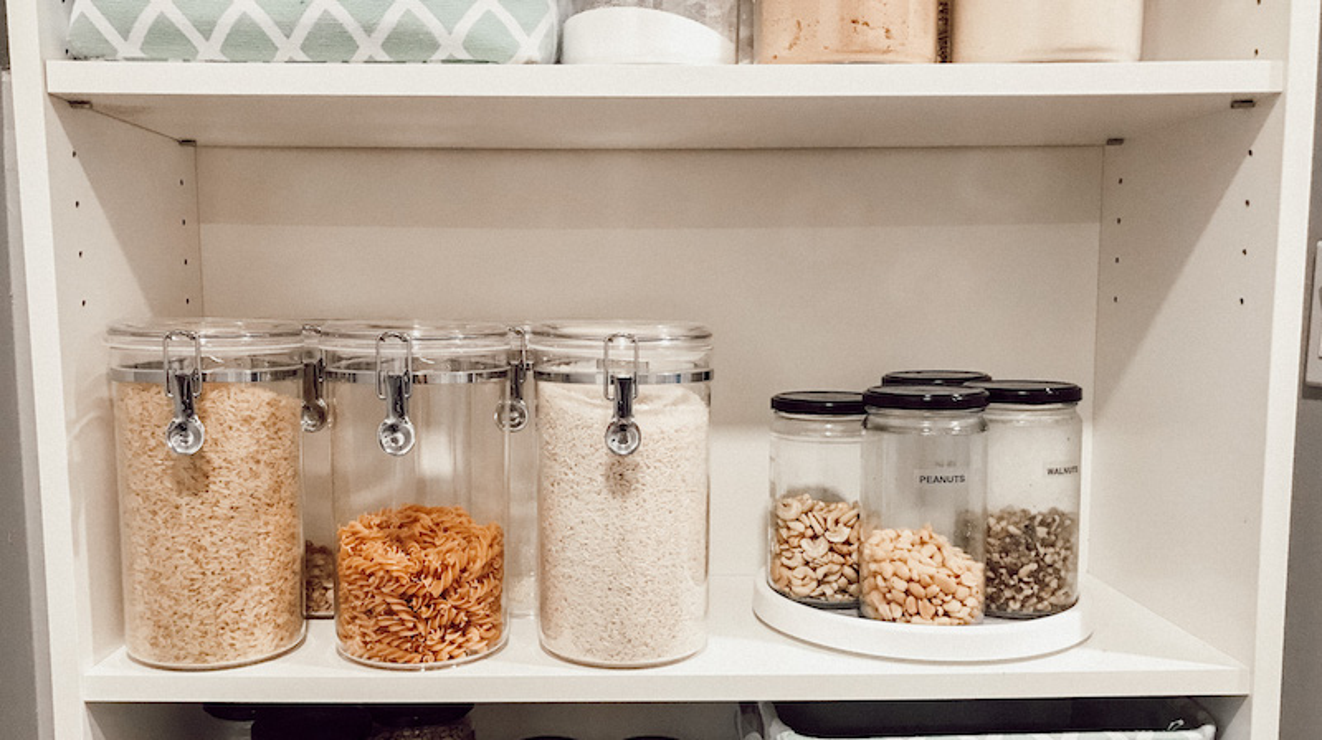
| the shiny metal hardware at (182, 395) measured length | 0.078 metres |
| the black screw-on jar lid at (926, 397) longest visible dimension | 0.083 metres |
| object length the glass jar with black lid at (924, 504) | 0.167 metres |
| the glass jar with black lid at (924, 504) real width | 0.086 metres |
| the canister of brown rice at (209, 488) length estimate | 0.228 metres |
